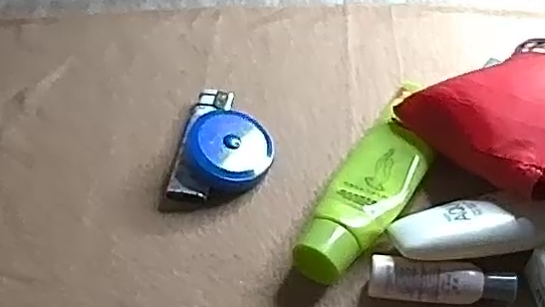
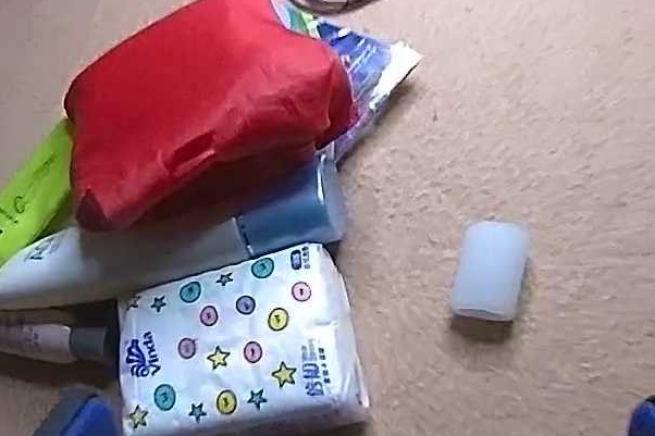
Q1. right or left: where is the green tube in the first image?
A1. Right

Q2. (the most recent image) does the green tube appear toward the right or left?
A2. Left

